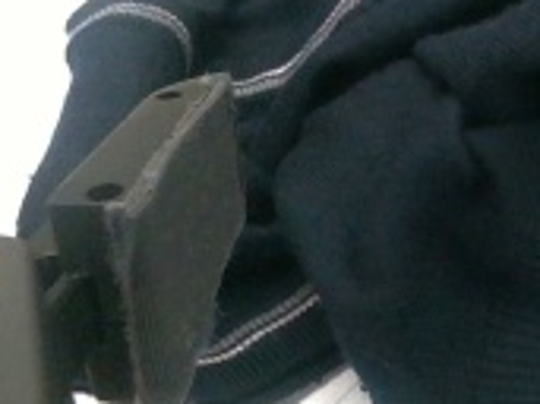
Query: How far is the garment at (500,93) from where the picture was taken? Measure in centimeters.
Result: Around 15.8 centimeters.
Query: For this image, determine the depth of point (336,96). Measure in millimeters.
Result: Around 207 millimeters.
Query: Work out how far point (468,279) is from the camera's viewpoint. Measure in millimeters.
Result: Around 166 millimeters.
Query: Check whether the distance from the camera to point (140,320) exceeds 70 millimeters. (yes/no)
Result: Yes.
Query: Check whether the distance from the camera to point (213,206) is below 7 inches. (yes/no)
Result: Yes.
